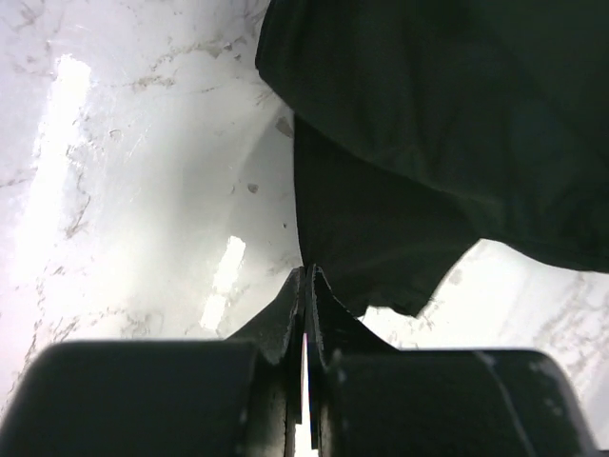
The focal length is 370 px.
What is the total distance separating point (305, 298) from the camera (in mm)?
108

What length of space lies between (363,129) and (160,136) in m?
0.10

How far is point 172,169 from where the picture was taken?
0.558ft

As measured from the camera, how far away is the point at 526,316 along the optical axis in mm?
316

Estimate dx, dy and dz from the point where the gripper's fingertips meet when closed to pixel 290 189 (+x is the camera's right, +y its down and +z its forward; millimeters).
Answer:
(-8, -40, 46)

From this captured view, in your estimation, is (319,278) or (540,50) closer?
(319,278)

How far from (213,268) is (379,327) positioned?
0.12 m

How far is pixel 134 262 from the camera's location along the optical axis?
0.18 metres

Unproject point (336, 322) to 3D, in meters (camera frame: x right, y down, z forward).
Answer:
(0.006, 0.022, 0.090)

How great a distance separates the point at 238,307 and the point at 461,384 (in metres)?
0.19

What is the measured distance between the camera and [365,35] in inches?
7.08

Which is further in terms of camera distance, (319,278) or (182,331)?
(182,331)

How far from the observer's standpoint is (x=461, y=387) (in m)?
0.03

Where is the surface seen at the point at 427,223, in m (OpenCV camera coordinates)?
(0.073, -0.004, 0.230)

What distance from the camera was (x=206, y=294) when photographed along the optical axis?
197 millimetres

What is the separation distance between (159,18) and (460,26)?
151 millimetres

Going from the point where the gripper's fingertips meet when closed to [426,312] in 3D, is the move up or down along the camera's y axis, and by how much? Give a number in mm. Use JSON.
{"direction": "down", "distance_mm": 41}

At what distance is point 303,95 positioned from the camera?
0.18 metres

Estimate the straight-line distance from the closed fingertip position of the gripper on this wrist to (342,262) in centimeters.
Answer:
7.0

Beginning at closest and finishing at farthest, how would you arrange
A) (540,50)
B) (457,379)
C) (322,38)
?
(457,379) < (322,38) < (540,50)

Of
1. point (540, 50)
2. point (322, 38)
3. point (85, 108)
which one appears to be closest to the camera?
point (85, 108)

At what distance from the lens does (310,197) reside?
20.1 centimetres

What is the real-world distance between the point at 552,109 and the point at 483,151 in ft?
0.20

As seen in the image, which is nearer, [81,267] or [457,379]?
[457,379]

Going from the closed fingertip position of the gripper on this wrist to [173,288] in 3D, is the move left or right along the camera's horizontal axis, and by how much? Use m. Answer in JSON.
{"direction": "left", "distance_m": 0.067}

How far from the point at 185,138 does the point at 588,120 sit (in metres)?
0.27

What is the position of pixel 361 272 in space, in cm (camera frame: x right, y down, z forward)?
(3.1, 2.6, 22.6)
